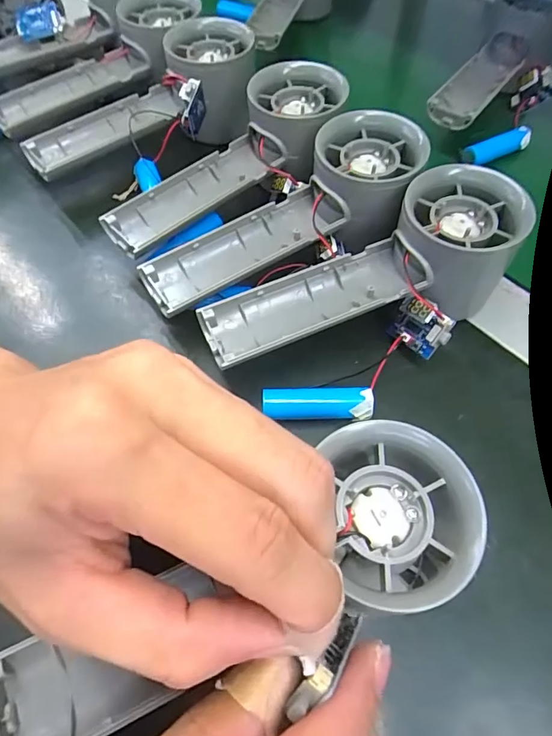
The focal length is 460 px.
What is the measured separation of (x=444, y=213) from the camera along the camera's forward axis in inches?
8.91

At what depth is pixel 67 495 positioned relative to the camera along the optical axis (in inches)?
3.57

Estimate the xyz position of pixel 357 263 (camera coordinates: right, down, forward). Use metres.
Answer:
(0.042, -0.053, 0.235)

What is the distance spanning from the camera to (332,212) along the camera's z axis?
0.805ft

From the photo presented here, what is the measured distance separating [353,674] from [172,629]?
48 millimetres

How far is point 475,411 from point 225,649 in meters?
0.161

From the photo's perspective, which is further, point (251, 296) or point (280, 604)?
point (251, 296)

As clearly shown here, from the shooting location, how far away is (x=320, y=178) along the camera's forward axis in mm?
237

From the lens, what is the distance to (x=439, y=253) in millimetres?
210

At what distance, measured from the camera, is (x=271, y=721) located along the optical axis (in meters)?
0.114

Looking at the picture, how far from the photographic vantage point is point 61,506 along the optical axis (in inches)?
3.67

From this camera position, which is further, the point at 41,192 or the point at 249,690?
the point at 41,192

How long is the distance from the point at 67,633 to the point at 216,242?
18.7 centimetres

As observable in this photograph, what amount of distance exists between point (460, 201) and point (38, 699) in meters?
0.261

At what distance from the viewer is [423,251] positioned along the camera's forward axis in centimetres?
21.5

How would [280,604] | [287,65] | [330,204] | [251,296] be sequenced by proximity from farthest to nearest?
[287,65] > [330,204] > [251,296] > [280,604]

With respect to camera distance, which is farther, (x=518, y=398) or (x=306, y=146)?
(x=306, y=146)

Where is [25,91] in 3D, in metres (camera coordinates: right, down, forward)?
(-0.165, -0.182, 0.303)

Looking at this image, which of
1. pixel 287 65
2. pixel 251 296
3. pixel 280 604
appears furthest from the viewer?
pixel 287 65

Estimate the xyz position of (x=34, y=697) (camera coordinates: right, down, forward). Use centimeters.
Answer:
(-7.5, 10.3, 14.4)

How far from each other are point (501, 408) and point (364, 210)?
120mm

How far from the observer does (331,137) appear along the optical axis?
0.249 meters

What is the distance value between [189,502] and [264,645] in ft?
0.146
